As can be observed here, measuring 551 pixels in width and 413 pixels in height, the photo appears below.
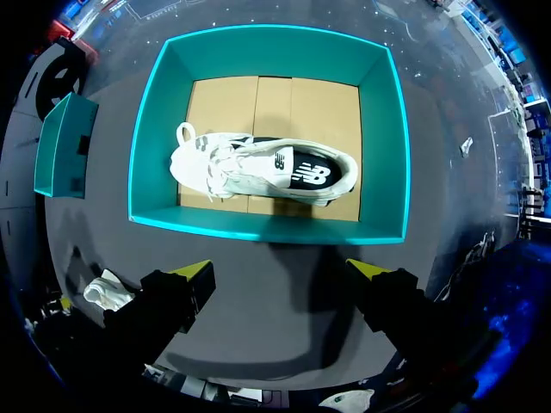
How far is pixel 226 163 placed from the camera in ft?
0.76

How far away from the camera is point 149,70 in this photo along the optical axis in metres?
0.30

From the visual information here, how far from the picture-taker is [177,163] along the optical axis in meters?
0.26

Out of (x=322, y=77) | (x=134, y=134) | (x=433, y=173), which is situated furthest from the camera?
(x=433, y=173)

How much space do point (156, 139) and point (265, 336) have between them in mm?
458

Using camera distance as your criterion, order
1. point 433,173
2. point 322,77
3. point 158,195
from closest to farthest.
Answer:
point 158,195 → point 322,77 → point 433,173

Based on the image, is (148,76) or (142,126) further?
(148,76)

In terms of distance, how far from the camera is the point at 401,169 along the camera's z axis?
0.20 meters

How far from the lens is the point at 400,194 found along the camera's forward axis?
0.669ft

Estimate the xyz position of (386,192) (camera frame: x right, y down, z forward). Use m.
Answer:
(0.161, -0.009, 0.242)

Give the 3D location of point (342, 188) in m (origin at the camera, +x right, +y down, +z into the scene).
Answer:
(0.076, -0.012, 0.213)

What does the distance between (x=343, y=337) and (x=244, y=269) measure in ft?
1.03

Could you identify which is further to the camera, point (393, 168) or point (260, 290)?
point (260, 290)

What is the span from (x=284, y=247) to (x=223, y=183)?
0.17 meters

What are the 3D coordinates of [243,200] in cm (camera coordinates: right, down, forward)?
(-6.5, 0.5, 32.2)

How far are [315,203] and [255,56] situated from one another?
274mm

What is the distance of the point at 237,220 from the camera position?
0.814ft

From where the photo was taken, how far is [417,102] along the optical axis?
323 millimetres

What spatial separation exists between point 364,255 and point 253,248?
224 millimetres

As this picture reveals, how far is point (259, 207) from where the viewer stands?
323 millimetres

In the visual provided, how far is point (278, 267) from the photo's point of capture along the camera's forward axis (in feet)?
1.08

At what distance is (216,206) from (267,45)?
0.30m
